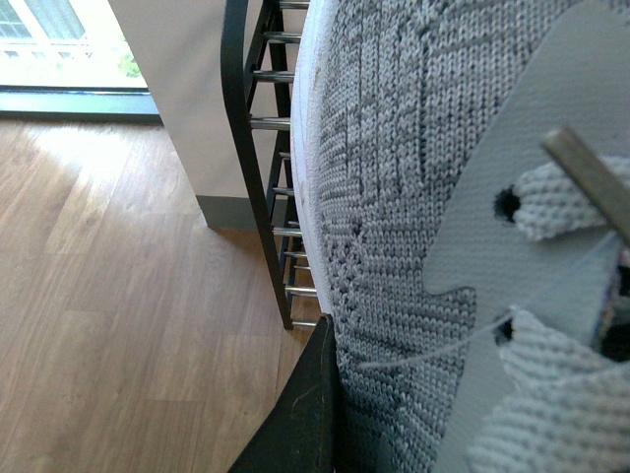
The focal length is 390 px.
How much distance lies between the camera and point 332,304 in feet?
0.289

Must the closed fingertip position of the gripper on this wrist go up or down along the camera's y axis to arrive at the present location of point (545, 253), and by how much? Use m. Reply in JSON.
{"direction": "up", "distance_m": 0.020}

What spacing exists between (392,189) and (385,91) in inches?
0.72

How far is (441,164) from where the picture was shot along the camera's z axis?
6.6 centimetres

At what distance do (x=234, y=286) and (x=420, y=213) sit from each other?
2.156 feet

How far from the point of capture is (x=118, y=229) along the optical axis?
779mm

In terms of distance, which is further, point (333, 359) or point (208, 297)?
point (208, 297)

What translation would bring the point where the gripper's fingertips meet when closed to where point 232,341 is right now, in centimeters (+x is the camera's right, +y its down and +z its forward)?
(-14.3, 14.1, 54.1)

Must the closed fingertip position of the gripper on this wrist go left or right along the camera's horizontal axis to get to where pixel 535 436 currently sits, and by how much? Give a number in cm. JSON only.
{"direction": "right", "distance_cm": 2.2}

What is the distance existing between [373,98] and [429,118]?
0.013 meters

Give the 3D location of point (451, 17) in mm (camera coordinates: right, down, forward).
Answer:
(23, -37, 64)

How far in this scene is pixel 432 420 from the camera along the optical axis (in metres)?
0.064

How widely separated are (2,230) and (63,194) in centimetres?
13.0

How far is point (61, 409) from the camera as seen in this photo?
595 millimetres

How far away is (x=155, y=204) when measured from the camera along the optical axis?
31.92 inches

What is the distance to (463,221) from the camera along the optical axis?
0.211 feet

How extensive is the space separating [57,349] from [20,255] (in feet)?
0.770

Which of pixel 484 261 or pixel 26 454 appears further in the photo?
pixel 26 454

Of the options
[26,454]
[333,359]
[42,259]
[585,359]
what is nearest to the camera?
[585,359]

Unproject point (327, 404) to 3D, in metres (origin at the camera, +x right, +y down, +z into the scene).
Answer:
(0.002, 0.028, 0.067)

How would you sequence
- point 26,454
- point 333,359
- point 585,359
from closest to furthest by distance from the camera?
point 585,359
point 333,359
point 26,454

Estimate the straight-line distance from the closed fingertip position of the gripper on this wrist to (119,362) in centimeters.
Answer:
64.2

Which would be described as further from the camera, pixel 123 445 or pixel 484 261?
pixel 123 445

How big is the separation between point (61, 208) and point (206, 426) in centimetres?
55.7

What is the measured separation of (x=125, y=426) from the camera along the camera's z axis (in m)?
0.579

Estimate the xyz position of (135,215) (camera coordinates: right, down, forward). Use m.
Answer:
(-0.365, -0.055, 0.796)

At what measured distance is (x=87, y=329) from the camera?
662mm
